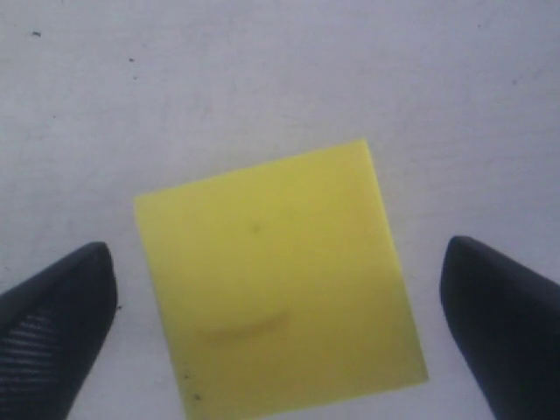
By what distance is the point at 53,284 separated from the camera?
0.094 m

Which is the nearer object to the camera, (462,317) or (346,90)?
(462,317)

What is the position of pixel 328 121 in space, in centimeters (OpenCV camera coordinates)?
(2.1, -2.7, 16.1)

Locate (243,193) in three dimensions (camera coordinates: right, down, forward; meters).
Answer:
(-0.007, 0.001, 0.101)

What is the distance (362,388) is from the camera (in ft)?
0.321

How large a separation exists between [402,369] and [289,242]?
0.127 ft

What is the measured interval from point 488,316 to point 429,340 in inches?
2.62

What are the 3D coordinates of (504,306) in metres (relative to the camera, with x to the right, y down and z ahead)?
(0.050, 0.025, 0.093)

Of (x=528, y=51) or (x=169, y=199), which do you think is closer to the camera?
(x=169, y=199)

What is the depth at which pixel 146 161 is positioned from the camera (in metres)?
0.165

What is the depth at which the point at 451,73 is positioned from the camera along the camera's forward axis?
15.8 centimetres

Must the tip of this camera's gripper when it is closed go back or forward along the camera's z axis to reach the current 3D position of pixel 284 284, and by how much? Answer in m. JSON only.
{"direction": "back", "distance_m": 0.022}

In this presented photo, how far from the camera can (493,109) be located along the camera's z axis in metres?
0.157

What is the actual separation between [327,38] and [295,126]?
35 mm

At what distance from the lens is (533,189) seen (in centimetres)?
15.6

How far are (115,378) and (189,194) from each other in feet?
0.340

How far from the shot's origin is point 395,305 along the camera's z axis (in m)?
0.098

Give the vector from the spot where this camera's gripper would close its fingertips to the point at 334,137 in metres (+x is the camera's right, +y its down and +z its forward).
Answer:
(0.024, -0.049, 0.039)

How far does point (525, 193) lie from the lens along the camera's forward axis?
15.6 cm

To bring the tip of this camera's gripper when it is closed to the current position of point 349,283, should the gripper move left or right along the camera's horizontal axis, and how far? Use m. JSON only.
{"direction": "right", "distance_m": 0.018}

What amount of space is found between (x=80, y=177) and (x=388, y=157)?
0.119 meters

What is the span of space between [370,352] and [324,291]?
0.017 m

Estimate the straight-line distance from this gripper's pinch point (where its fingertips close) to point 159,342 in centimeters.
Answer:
6.8

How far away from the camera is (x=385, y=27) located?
0.526ft

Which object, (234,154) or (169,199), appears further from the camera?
(234,154)
